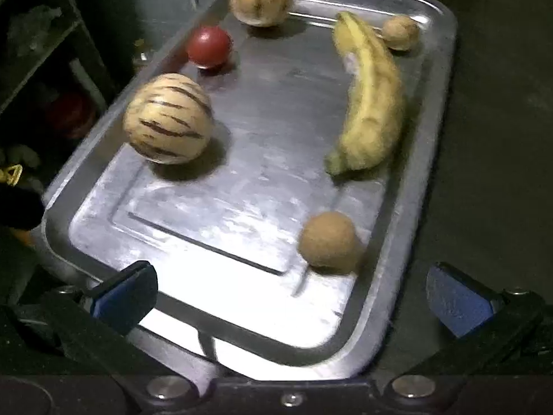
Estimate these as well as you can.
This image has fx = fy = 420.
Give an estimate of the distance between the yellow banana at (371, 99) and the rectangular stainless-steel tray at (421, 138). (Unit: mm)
37

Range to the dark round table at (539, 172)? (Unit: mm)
231

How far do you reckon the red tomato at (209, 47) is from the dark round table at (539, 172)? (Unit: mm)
238

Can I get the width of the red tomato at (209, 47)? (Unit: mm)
31

